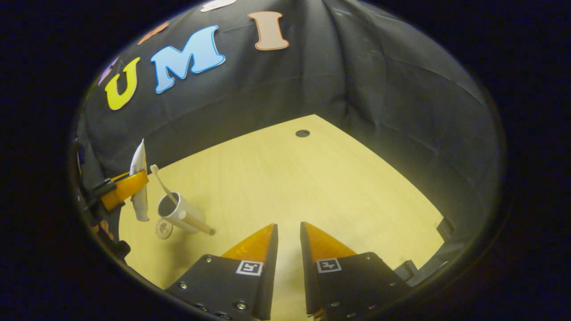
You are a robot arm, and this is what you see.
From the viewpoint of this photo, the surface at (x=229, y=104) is 52 centimeters away.
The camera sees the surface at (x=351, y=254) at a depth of 8 centimeters.
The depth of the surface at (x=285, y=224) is 27 centimeters.
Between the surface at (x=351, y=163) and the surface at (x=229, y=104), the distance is 53 centimeters.
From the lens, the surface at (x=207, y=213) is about 31 centimeters away.
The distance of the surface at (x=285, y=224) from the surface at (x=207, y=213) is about 21 centimeters.
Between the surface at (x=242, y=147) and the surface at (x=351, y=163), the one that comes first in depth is the surface at (x=351, y=163).
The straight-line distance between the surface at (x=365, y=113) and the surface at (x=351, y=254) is 61 centimeters.
